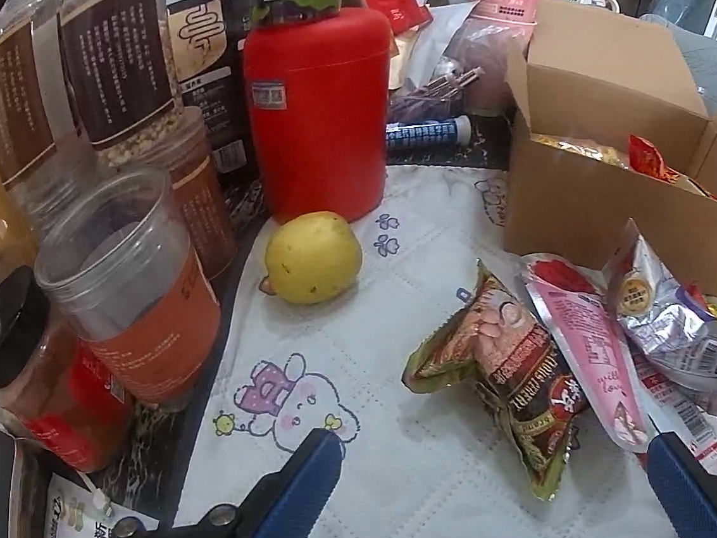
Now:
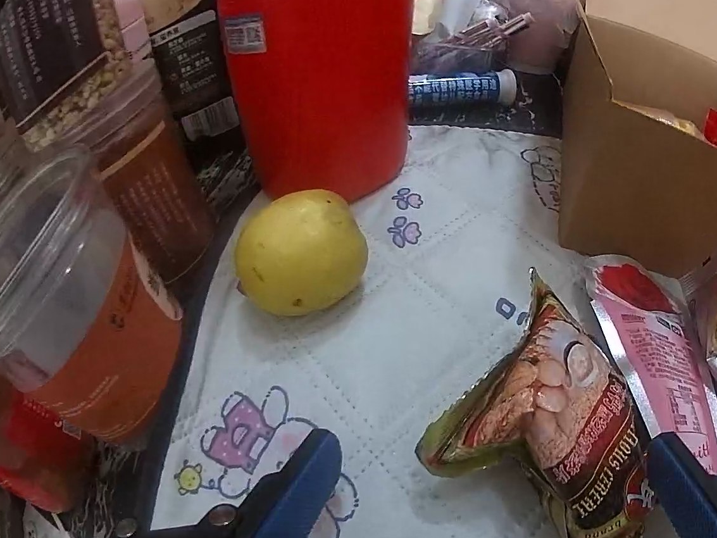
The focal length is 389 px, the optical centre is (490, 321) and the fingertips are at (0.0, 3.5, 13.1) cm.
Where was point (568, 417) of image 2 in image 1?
[502, 342]
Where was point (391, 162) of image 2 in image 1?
[374, 194]
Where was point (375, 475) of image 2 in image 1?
[372, 408]
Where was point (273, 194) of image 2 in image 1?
[283, 218]
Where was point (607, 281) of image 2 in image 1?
[539, 271]
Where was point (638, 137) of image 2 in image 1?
[554, 162]
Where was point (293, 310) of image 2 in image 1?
[309, 298]
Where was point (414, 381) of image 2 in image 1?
[399, 342]
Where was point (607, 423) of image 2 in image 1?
[532, 350]
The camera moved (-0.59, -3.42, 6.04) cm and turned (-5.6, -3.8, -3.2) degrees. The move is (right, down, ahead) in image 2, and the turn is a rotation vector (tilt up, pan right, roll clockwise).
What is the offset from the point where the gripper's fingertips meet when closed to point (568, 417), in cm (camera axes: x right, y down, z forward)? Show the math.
In image 1: (502, 342)
Lens distortion: small
Corrected for the turn = (502, 342) rotated by (5.6, 3.8, 3.2) degrees = (528, 305)
Parallax in y = 305 - 417 = -112 px
Pixels from centre = 305 - 321 = -16 px
Depth = (focal length × move down - pixels from centre × move ahead) / parallax = (389 × (-3.42) - (-16) × 6.04) / (-112) = (-1330.38 - (-96.64)) / (-112) = -1233.74 / (-112) = 11.0 cm
Right of the camera = (x - centre x) × depth / focal length = (568 - 490) × 11.0 / 389 = 2.2 cm
Down from the camera = (y - centre y) × depth / focal length = (417 - 321) × 11.0 / 389 = 2.7 cm
Offset = (right, down, depth) - fingertips = (2.2, 2.7, 11.0) - (0.0, 3.5, 13.1) = (2.2, -0.8, -2.1) cm
Between the fingers? maybe
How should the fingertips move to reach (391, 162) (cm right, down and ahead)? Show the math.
In image 1: (374, 194)
Lens distortion: too large to triangulate
Estimated depth ≈ 20.7 cm
Right of the camera ≈ -5.7 cm
Down from the camera ≈ -9.2 cm
Offset = (right, down, depth) - fingertips = (-5.7, -9.2, 20.7) - (0.0, 3.5, 13.1) = (-5.7, -12.7, 7.6) cm
Between the fingers? no
